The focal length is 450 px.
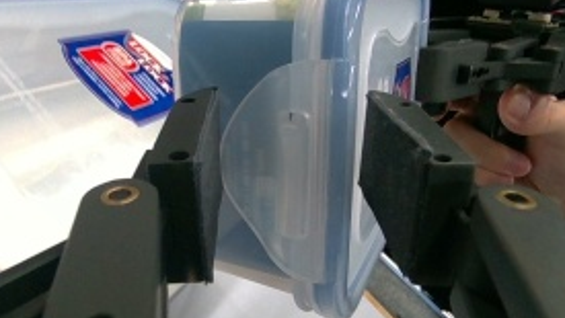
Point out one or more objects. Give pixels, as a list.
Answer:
- clear side latch (280,146)

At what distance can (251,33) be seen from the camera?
127 mm

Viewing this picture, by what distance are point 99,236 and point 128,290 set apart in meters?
0.012

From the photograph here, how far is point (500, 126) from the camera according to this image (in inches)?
9.97

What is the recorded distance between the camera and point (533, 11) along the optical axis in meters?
0.243

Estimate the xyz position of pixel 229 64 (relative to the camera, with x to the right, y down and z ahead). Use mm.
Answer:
(-16, -29, 135)

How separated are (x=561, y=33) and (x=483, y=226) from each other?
0.621 ft

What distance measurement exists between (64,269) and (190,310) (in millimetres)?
417

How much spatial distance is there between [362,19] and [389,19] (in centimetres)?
4.6

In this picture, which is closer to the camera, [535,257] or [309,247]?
[535,257]

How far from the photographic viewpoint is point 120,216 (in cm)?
6.8

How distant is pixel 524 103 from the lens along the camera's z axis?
0.217 meters

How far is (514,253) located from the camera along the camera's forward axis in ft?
0.209

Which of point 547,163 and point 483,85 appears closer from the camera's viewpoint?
point 483,85

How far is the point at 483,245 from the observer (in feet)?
0.237

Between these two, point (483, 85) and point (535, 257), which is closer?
point (535, 257)

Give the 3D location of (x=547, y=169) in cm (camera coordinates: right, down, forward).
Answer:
(14.7, 0.5, 25.3)

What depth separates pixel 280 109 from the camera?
0.398 feet
